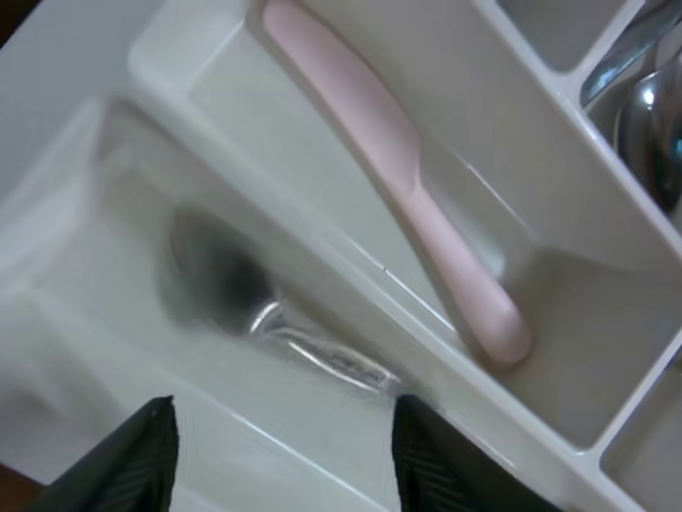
What left/right and up/down correction puts the pale pink utensil dead ahead of the jaws (millimeters)? No need to be exact.
Answer:
right 28 mm, up 47 mm
What left/right and up/down correction puts the spoon at pixel column 651, row 121 dead ahead of the jaws (millimeters)? No need to be exact.
Answer:
right 156 mm, up 38 mm
How much reach is still needed along the approach axis to get level with the spoon at pixel column 651, row 121 (millimeters)? No need to be exact.
Answer:
131 mm
